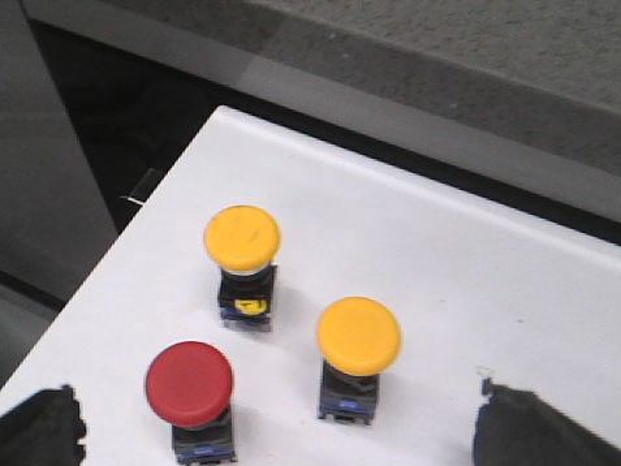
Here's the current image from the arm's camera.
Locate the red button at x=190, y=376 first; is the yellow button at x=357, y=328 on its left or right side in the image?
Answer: right
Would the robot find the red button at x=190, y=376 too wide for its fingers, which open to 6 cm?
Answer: no
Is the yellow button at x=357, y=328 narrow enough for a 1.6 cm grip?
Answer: no
